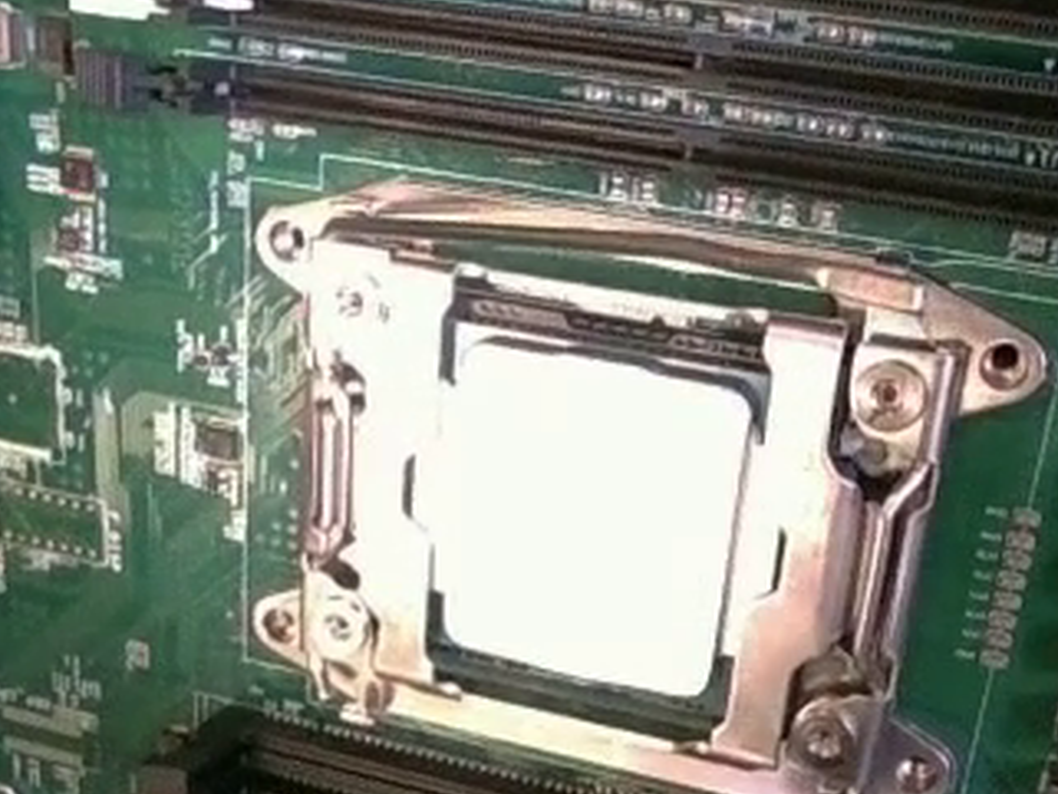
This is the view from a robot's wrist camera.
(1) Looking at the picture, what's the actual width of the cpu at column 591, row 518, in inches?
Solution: 1.7 in.
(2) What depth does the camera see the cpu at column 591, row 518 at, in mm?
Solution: 168 mm.
